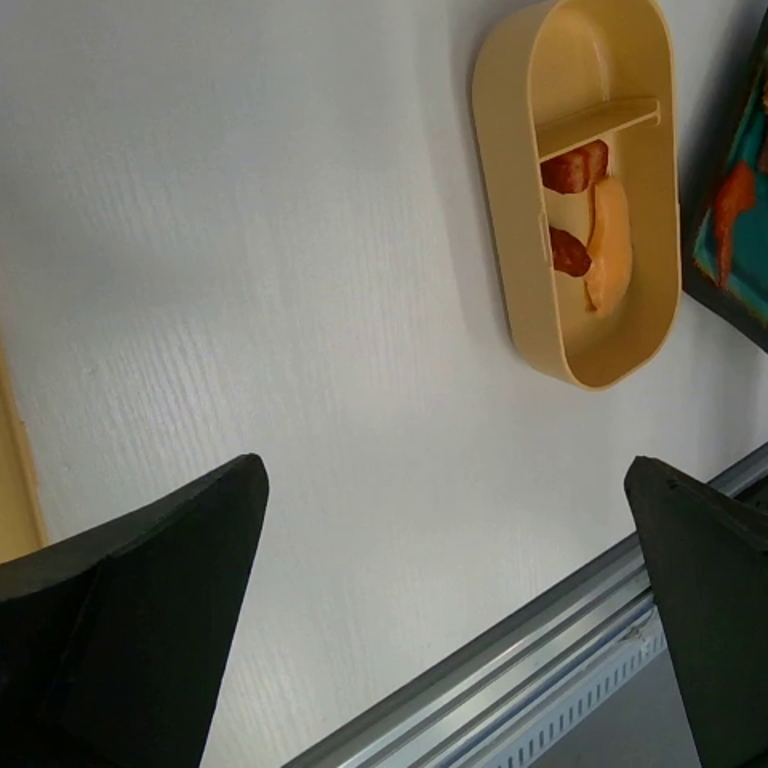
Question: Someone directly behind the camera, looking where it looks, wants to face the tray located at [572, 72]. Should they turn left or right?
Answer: right

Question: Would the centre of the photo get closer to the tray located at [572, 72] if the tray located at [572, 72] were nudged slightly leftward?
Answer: yes

